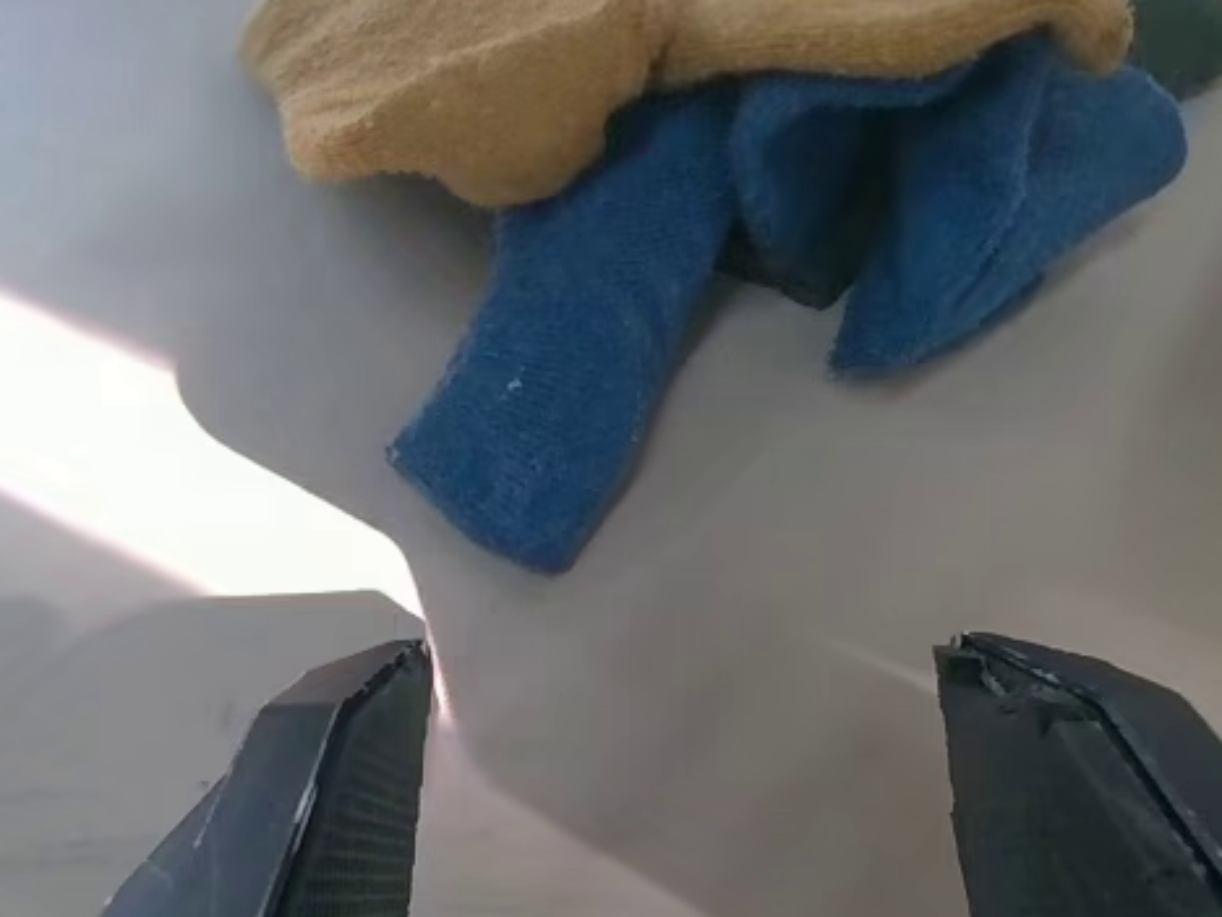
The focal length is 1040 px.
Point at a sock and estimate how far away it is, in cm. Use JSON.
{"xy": [526, 442], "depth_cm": 15.1}
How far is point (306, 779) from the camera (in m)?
0.071
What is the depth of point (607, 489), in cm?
15.4
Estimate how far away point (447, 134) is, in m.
0.149
